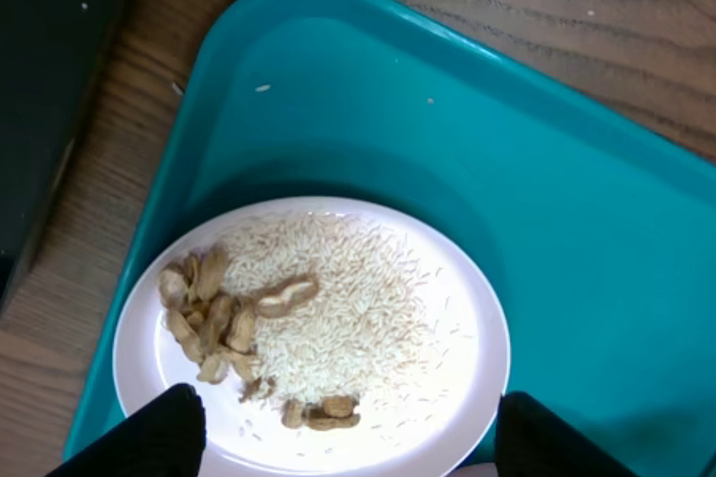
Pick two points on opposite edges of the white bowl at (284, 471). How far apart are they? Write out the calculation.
True size ≈ 18.1 cm
Opposite edges: (114, 354), (509, 354)
Apparent size = 509 − 114 = 395 px
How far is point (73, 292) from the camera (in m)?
0.24
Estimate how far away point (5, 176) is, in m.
0.22
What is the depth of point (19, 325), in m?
0.25
